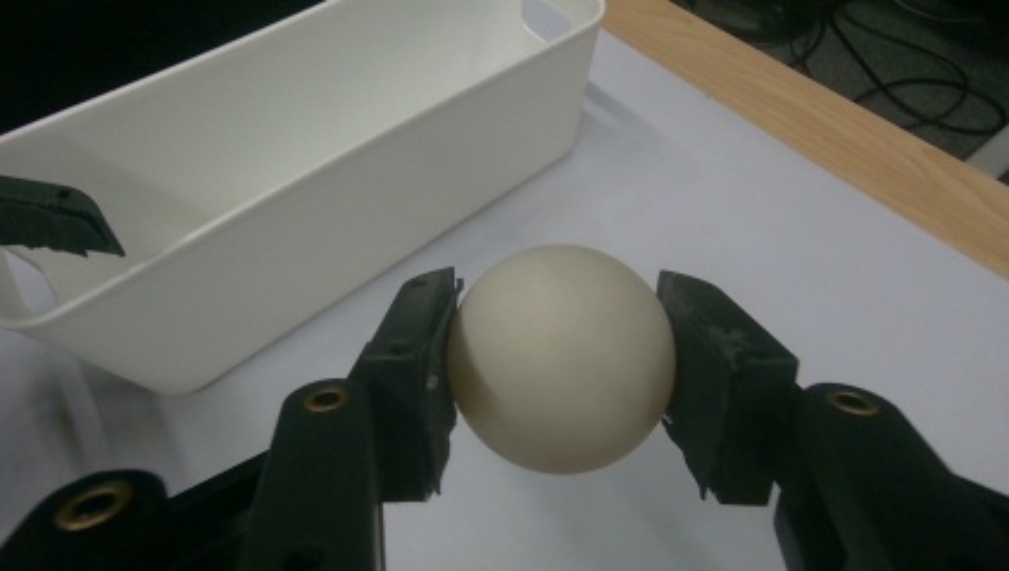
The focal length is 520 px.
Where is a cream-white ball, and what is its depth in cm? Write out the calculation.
Location: (560, 358)
Edges: (561, 246), (561, 474)
Apparent size = 474 - 246 = 228 px
Physical size ≈ 3.8 cm
Distance = focal length * physical size / apparent size = 520 * 3.8 / 228 = 8.7 cm
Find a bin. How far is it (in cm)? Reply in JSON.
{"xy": [296, 153], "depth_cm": 29.6}
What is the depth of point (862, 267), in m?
0.275
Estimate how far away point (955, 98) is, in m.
1.278
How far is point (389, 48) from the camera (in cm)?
28.9
